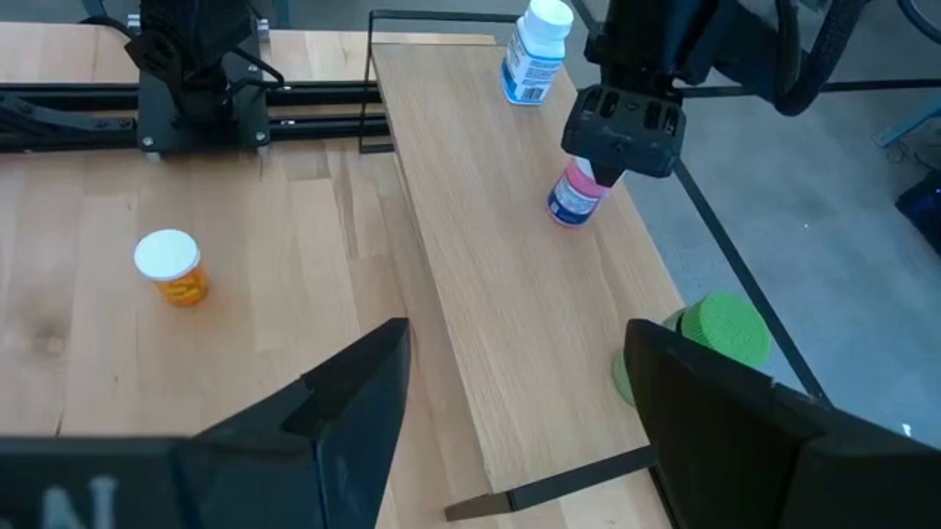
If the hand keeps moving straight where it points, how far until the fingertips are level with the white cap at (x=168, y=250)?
26.4 cm
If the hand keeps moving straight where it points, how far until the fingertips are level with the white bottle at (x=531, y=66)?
34.9 cm
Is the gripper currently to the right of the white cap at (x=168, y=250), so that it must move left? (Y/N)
Y
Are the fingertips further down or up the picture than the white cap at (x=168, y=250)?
down
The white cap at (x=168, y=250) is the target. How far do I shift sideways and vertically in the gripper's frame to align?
left 25.6 cm, down 7.1 cm
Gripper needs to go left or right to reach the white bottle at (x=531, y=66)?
right
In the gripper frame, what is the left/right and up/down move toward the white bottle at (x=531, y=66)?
right 4.3 cm, up 6.9 cm
